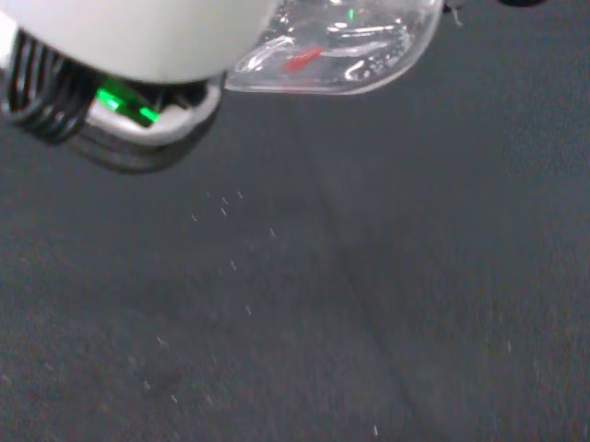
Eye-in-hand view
> What is the depth value of point (x=78, y=382)?
7.1 inches
> What's the depth to point (x=482, y=135)?
13.3 inches
> Need to know the nearer one: point (x=293, y=180) or point (x=232, y=235).
point (x=232, y=235)
> Find the depth of point (x=320, y=327).
8.0 inches
> Next, the distance between point (x=293, y=180) and point (x=78, y=382).
5.9 inches
